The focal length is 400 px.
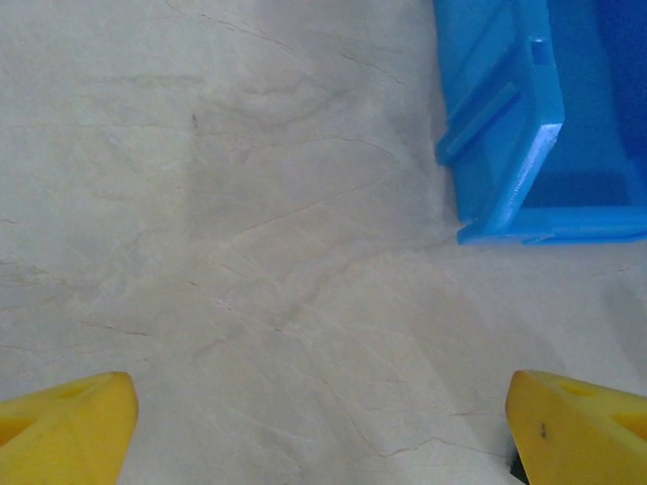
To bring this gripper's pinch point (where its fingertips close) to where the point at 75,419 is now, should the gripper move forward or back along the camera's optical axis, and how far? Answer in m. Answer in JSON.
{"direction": "back", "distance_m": 0.021}

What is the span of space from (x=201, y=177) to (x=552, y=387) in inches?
8.95

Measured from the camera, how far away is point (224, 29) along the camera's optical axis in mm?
277

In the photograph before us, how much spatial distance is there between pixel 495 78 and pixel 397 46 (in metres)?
0.116

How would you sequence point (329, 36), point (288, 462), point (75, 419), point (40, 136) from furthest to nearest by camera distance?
1. point (329, 36)
2. point (40, 136)
3. point (288, 462)
4. point (75, 419)

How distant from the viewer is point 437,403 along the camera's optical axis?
242 mm

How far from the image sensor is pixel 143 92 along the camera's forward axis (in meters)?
0.264

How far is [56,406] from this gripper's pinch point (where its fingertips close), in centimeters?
5.3

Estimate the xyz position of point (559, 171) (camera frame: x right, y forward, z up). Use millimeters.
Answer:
(169, 275, 51)

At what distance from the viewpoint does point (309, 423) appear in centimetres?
23.4

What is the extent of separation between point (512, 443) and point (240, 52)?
311mm

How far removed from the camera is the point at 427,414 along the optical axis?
0.240m

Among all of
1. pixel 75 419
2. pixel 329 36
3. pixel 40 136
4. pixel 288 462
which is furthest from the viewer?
pixel 329 36

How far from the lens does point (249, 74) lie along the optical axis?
10.72 inches

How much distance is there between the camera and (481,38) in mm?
213

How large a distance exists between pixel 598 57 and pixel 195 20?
0.298 metres

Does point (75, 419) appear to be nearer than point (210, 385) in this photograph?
Yes

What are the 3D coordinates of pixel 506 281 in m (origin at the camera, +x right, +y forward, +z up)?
(0.124, 0.260, -0.025)

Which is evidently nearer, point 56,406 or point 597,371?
point 56,406

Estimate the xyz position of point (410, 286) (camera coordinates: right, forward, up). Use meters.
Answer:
(0.060, 0.254, -0.027)

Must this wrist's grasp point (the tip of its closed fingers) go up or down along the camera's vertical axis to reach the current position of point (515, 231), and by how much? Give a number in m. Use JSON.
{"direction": "up", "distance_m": 0.041}

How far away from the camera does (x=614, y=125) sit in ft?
0.933

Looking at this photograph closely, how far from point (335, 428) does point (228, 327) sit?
0.087 metres

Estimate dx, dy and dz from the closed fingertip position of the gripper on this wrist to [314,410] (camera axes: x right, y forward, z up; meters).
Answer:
(-0.003, 0.143, -0.064)

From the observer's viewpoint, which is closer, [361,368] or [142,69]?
[361,368]

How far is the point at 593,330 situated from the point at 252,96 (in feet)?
0.905

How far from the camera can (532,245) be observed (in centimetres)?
26.5
